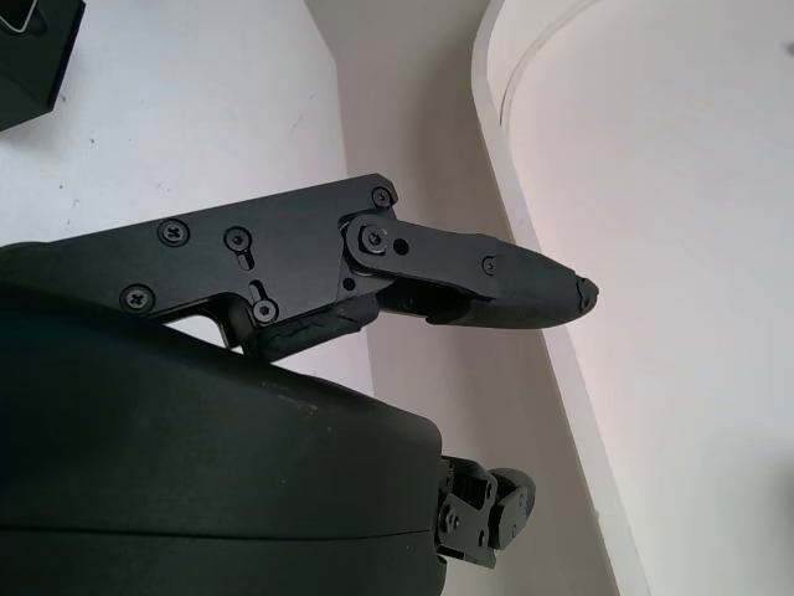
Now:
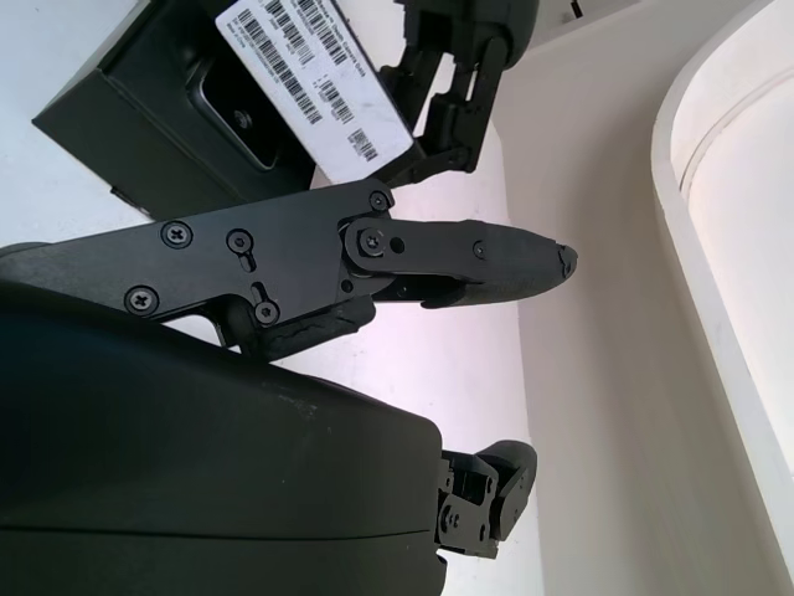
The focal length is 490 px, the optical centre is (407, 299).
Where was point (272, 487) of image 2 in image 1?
on the gripper
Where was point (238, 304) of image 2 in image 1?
on the gripper
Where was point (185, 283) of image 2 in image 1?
on the gripper
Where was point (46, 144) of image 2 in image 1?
out of view
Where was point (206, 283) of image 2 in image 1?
on the gripper
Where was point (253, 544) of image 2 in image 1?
on the gripper
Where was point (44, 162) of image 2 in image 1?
out of view
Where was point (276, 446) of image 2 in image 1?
on the gripper
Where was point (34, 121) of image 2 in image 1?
out of view
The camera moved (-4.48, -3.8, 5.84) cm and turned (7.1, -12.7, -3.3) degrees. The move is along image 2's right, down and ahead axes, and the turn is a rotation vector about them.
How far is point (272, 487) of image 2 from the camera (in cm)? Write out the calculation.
Match in image 1: it moves with the camera, so can't triangulate
Estimated depth ~ 6.3 cm
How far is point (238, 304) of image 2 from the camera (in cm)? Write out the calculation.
Match in image 1: it moves with the camera, so can't triangulate
Estimated depth ~ 7.5 cm
